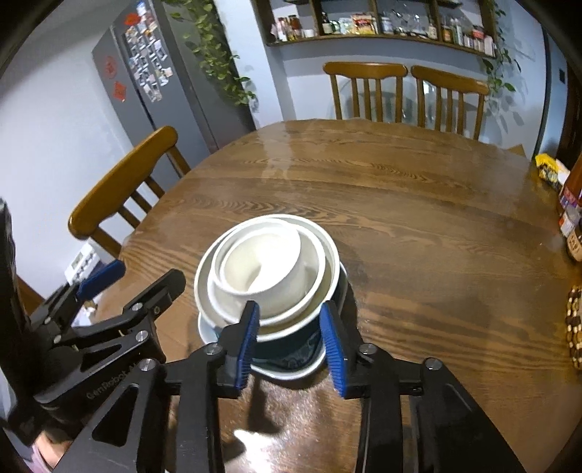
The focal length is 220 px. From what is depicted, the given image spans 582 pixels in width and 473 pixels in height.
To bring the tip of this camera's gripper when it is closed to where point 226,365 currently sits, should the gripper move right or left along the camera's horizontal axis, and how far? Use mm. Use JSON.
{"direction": "left", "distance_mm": 24}

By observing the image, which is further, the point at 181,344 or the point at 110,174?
the point at 110,174

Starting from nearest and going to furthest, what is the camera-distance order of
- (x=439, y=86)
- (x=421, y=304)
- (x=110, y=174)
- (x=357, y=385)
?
(x=357, y=385) < (x=421, y=304) < (x=110, y=174) < (x=439, y=86)

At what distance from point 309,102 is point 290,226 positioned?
1.43 metres

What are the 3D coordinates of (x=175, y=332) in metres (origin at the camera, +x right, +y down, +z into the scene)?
(-0.151, 0.109, 0.255)

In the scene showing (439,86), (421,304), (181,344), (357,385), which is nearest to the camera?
(357,385)

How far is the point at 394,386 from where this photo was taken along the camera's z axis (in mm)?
58

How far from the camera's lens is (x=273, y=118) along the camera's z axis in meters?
1.30

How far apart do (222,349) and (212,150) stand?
1335mm

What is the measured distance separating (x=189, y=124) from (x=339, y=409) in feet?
4.43

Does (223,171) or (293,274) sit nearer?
(293,274)

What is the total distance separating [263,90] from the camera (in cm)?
114.5

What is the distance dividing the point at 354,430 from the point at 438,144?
57.3 cm

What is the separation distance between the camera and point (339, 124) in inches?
21.42

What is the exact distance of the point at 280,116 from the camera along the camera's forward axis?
1275mm

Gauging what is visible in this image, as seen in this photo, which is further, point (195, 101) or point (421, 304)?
point (195, 101)

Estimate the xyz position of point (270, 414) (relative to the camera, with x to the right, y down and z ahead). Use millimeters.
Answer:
(-18, 163, 177)

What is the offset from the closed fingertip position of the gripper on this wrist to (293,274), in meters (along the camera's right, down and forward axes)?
(0.002, -0.017, 0.045)

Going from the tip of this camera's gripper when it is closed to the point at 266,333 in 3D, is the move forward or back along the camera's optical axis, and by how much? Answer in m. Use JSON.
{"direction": "forward", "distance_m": 0.036}

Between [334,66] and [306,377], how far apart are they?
49.61 inches

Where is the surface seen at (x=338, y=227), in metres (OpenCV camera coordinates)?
(0.068, -0.030, 0.310)

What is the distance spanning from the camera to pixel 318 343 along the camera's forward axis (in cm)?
19.9

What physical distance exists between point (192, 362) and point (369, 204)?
12.72 inches

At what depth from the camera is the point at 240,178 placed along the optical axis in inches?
17.92

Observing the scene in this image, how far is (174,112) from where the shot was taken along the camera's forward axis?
3.213ft

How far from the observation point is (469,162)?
0.35 meters

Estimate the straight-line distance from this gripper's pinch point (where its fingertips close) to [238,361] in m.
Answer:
0.06
